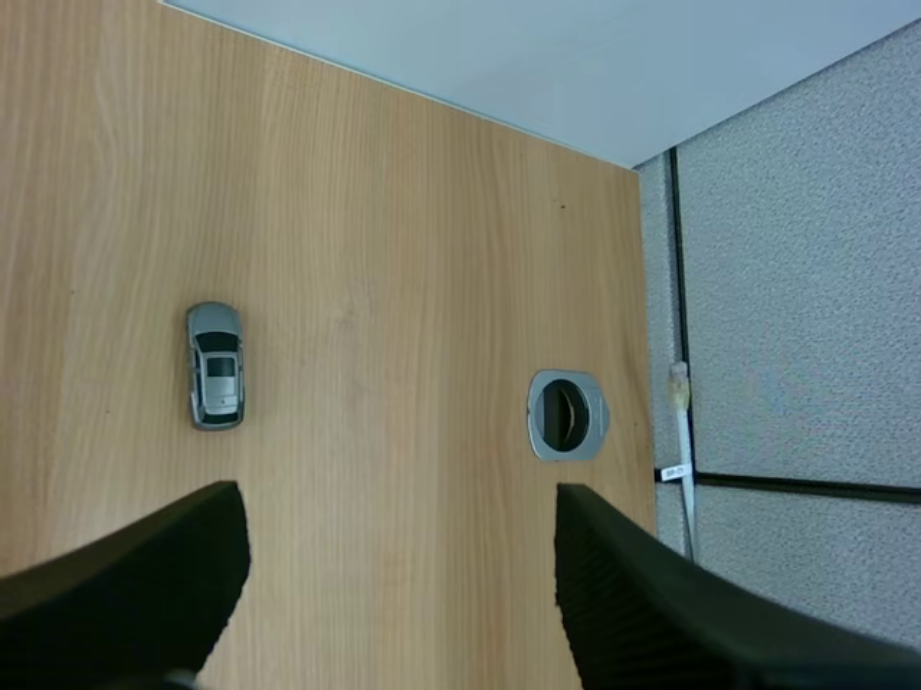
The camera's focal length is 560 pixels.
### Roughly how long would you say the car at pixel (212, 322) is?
about 3 in

